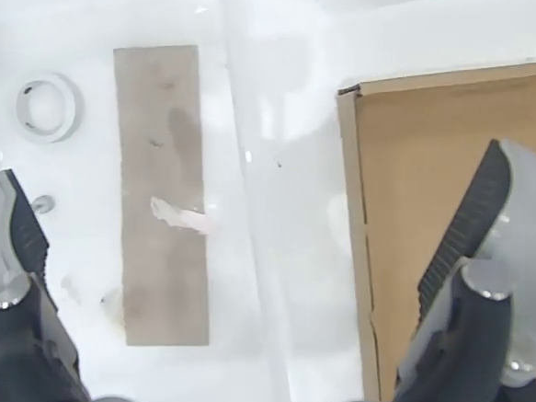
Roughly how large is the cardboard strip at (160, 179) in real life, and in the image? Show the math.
Physical size ≈ 21.6 cm
Endpoints: (156, 47), (167, 344)
Apparent size = √((167 − 156)² + (344 − 47)²) = 297 px
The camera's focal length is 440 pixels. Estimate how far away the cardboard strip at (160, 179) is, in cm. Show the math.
Depth = focal length × physical size ÷ apparent size = 440 × 21.6 ÷ 297 = 32.0 cm
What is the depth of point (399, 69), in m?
0.304
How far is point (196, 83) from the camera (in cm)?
30.9
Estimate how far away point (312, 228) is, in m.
0.314
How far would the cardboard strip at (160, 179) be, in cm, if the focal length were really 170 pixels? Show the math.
Depth = focal length × physical size ÷ apparent size = 170 × 21.6 ÷ 297 = 12.4 cm
